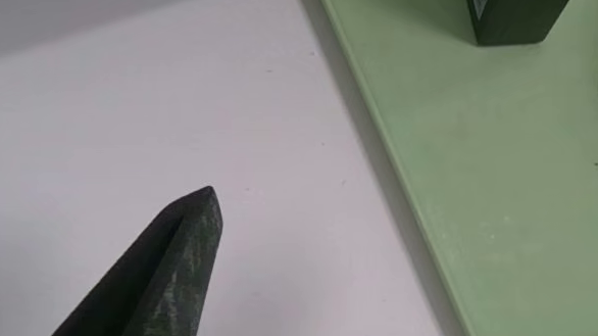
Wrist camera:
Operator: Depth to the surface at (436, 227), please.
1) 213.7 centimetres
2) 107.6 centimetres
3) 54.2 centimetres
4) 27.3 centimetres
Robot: 4)
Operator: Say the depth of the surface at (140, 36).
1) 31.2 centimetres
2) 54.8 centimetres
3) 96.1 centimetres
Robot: 1)
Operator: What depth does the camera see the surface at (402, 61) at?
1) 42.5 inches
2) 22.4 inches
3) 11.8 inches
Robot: 3)
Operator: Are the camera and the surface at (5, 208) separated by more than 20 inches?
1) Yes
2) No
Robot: 2)
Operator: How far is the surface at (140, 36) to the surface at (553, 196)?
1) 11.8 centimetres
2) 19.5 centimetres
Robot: 2)
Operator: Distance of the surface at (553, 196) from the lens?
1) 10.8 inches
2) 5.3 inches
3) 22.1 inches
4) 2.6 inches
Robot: 1)
